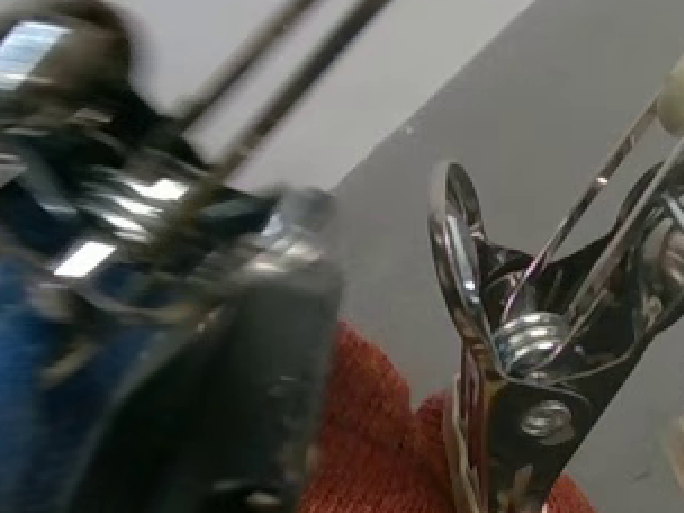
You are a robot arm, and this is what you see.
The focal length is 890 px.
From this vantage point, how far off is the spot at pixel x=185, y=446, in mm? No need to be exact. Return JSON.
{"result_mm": 69}
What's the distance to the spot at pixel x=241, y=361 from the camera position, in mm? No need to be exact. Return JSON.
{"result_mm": 76}
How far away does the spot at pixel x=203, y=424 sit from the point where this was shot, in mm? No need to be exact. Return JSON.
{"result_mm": 70}
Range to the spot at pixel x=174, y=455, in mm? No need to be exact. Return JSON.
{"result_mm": 68}
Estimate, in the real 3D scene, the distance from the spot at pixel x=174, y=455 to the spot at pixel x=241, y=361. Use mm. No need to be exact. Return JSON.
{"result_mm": 11}
